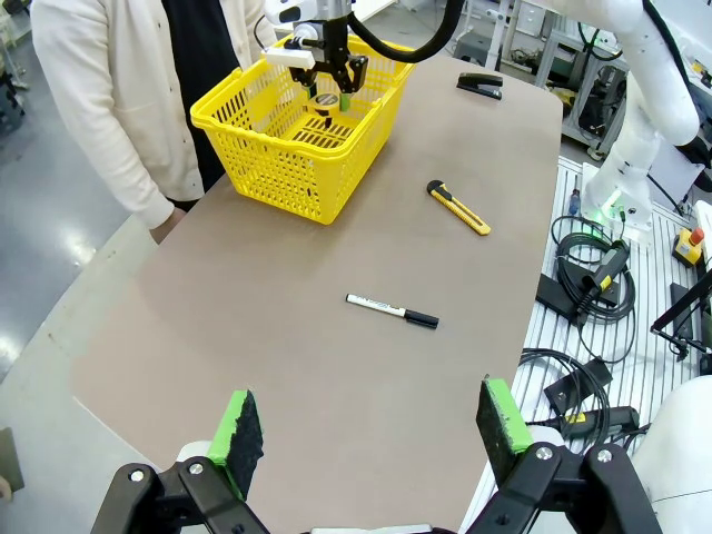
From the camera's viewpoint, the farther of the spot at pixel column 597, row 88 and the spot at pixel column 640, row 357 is the spot at pixel column 597, row 88.
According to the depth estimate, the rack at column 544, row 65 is 1.99 metres from the camera.
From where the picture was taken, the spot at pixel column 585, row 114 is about 2.14 metres away.
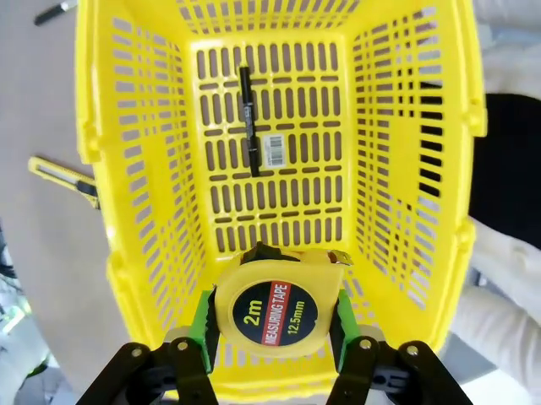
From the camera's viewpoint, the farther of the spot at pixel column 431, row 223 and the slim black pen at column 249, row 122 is the slim black pen at column 249, row 122.
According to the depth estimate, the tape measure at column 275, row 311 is 0.12 metres from the camera.
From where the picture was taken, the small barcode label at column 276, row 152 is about 0.35 metres away.
